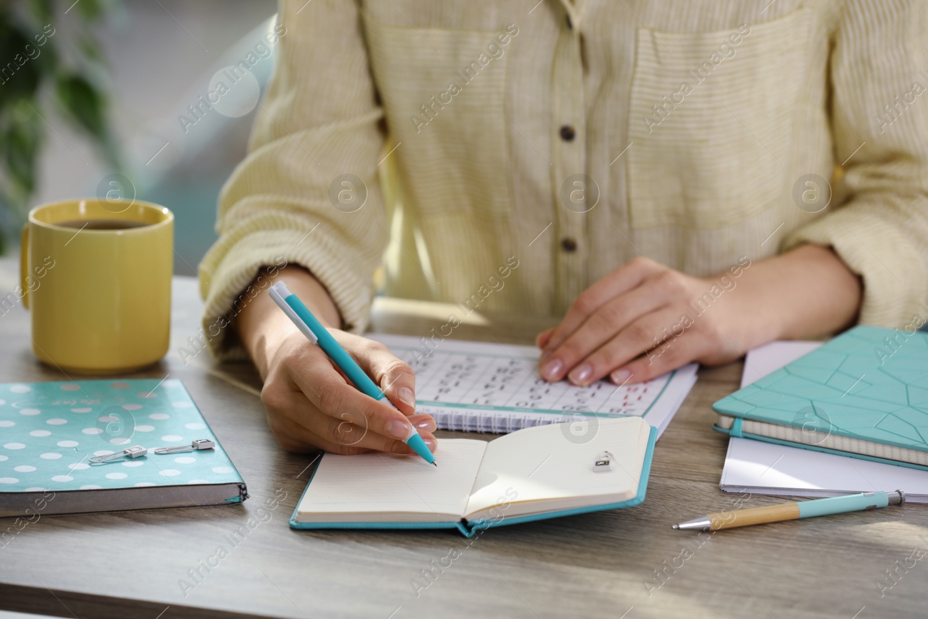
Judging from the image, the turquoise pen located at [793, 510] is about 12 centimeters long.
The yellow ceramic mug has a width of 10 centimeters.
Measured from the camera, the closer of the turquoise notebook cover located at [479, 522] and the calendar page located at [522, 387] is the turquoise notebook cover.
